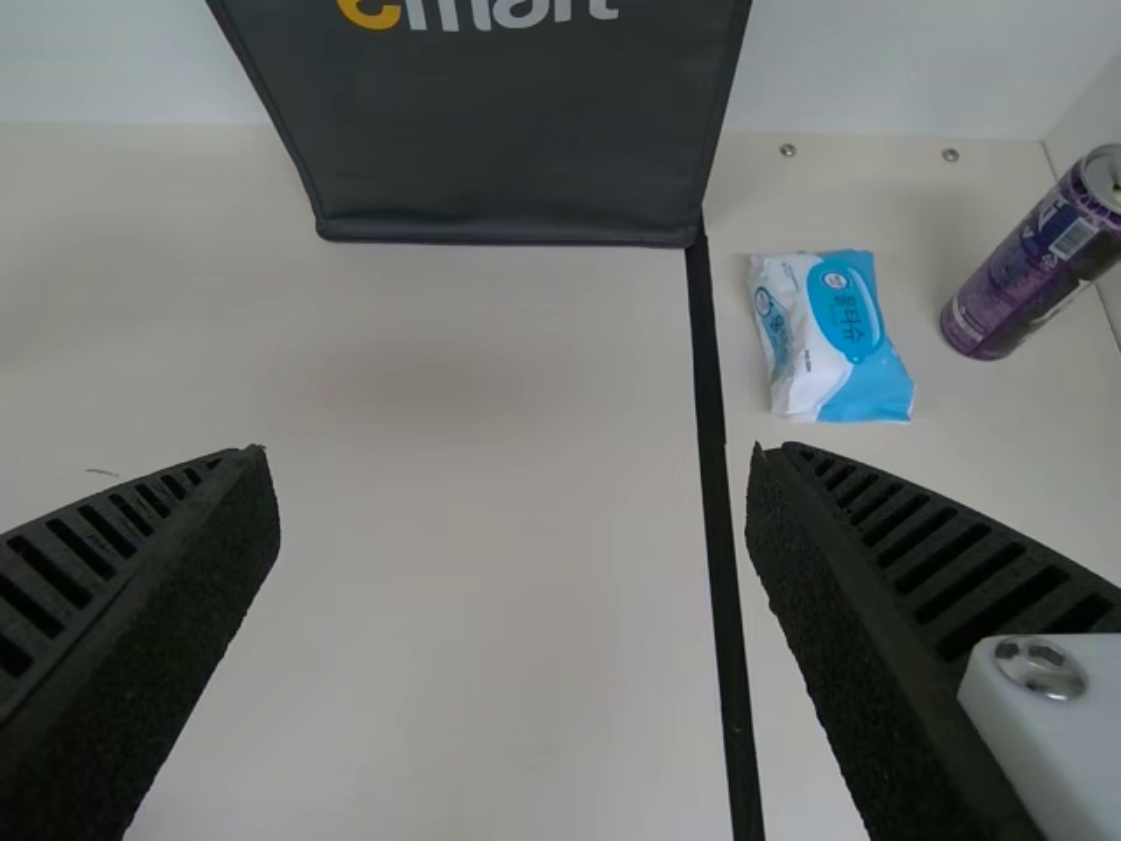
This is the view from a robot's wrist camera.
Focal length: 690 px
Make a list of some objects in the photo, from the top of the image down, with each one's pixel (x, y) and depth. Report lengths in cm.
- black emart bag: [491, 121], 44.5 cm
- purple can: [1072, 237], 39.1 cm
- blue white wipes pack: [831, 354], 43.9 cm

